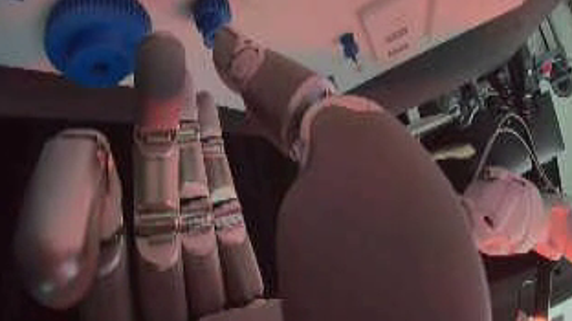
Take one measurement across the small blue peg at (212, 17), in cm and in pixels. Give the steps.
Physical size ≈ 2.0 cm
Opposite edges: (195, 25), (229, 11)
Apparent size = √((229 - 195)² + (25 - 11)²) = 37 px
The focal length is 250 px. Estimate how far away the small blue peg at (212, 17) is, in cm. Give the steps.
Distance = focal length × physical size / apparent size = 250 × 2.0 / 37 = 13.5 cm
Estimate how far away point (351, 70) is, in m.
0.28
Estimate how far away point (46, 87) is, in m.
0.14
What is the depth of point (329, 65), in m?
0.26
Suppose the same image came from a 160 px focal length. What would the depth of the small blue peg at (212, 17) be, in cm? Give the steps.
Distance = focal length × physical size / apparent size = 160 × 2.0 / 37 = 8.6 cm
